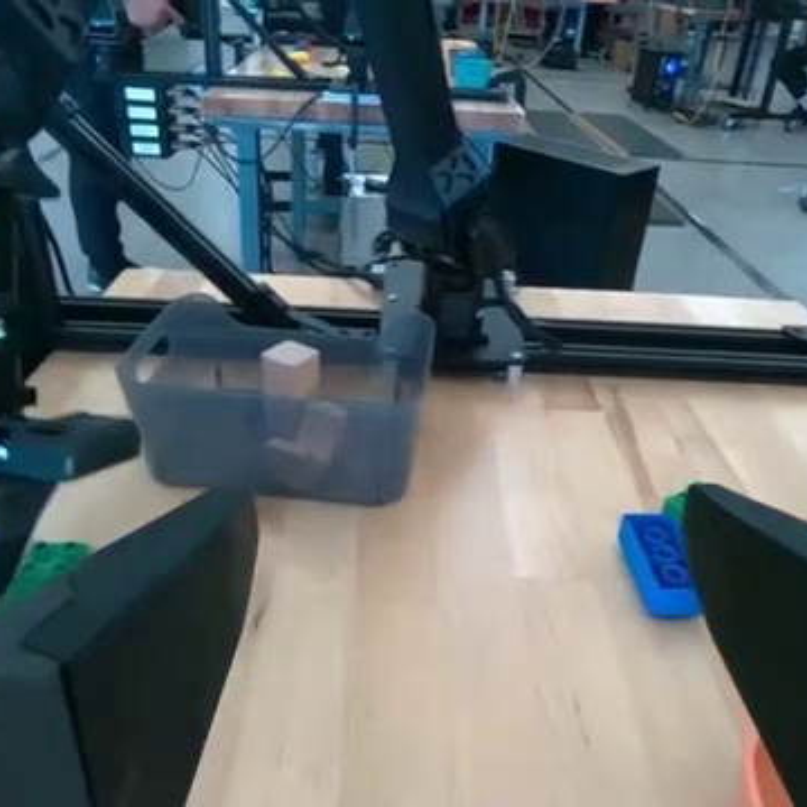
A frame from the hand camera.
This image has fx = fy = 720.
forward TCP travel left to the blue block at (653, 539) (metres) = 0.271
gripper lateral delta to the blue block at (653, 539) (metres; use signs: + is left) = -0.137
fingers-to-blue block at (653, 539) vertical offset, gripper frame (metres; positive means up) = -0.170
